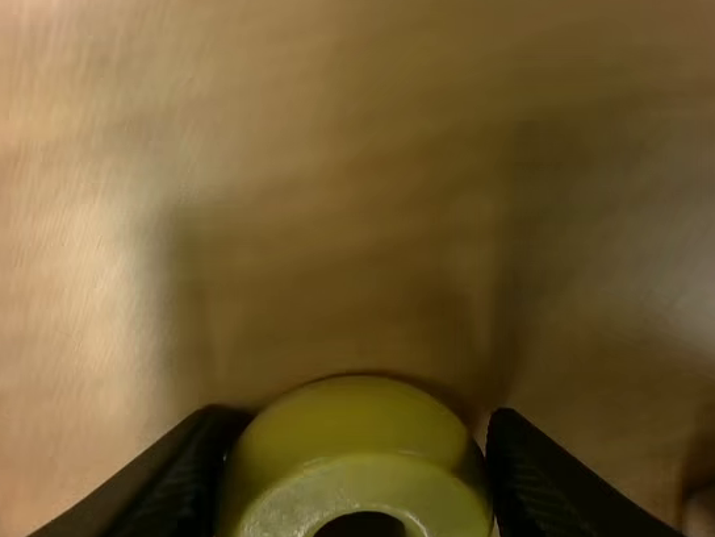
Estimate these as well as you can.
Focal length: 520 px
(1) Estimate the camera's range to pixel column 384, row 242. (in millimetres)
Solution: 84 millimetres, roughly.
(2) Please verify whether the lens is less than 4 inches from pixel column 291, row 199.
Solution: yes
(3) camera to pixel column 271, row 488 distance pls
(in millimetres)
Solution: Approximately 75 millimetres.
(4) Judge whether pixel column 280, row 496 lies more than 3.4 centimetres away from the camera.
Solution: yes
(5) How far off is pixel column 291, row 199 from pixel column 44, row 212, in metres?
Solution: roughly 0.037 metres
